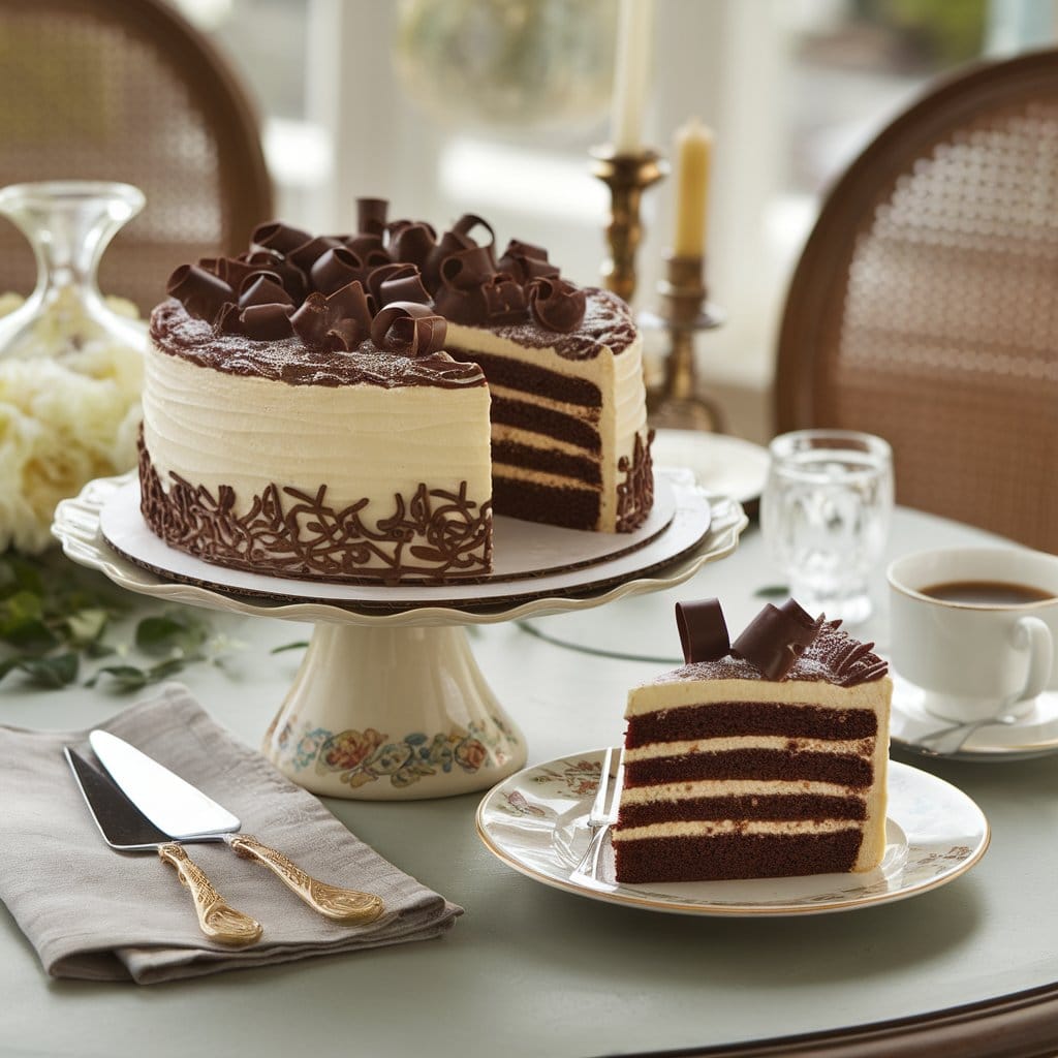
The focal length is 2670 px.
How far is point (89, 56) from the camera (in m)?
1.99
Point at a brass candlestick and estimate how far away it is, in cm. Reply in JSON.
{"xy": [680, 351], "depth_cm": 156.0}
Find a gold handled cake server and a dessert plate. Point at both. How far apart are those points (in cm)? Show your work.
Gold handled cake server: pixel (218, 826), depth ≈ 110.0 cm
Dessert plate: pixel (562, 839), depth ≈ 107.2 cm
Gap across the image ≈ 14.2 cm
Depth gap = 110.0 - 107.2 = 2.8 cm
Straight-line distance = √(gap across the image² + depth gap²) = √(14.2² + 2.8²) = 14.5 cm
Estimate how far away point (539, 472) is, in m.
1.26
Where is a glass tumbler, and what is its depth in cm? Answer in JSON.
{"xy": [829, 517], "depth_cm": 138.0}
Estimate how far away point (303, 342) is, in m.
1.19
